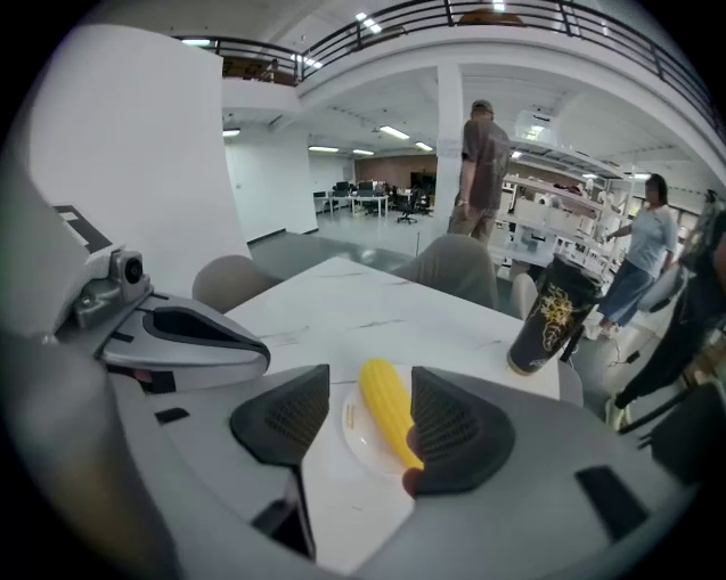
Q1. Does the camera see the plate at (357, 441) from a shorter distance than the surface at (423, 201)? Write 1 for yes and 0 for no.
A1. 1

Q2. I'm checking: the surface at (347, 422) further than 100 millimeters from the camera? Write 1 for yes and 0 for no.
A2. 1

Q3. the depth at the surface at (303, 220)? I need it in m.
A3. 4.467 meters

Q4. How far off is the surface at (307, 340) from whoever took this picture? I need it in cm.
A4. 32.4 centimeters

